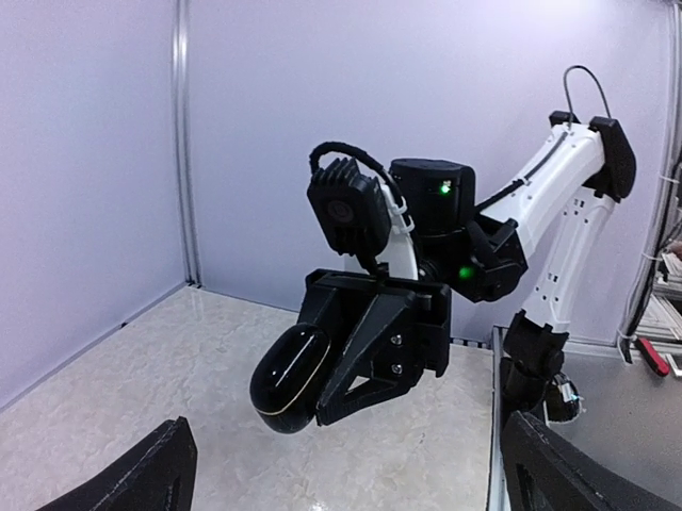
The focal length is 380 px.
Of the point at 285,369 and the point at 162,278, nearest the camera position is the point at 285,369.
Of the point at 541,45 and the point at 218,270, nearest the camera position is the point at 541,45.
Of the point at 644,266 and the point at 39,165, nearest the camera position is the point at 39,165.
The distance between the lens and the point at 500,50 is 0.549 m.
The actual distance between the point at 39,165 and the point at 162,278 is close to 0.418 m.
